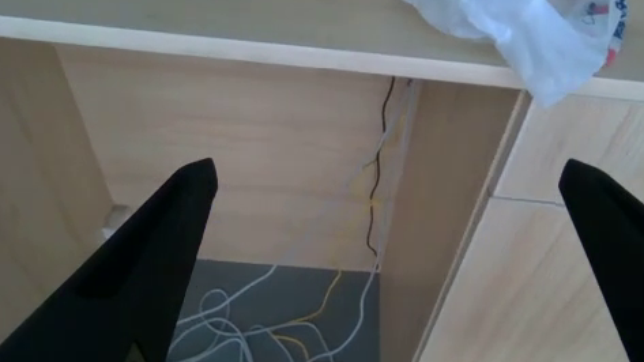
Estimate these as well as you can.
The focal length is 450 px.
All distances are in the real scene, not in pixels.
range point (270, 343) to point (169, 223)	44 inches
depth offset point (281, 359) relative to point (36, 124)	10 inches
depth at point (169, 223)	4 inches
closer one (point (297, 91), point (455, 89))	point (455, 89)
